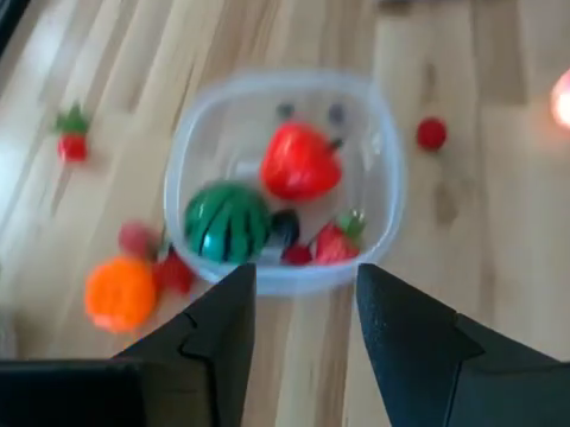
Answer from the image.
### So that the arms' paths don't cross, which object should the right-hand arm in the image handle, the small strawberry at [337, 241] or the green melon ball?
the small strawberry

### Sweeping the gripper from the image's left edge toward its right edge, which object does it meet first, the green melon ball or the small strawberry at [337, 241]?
the green melon ball

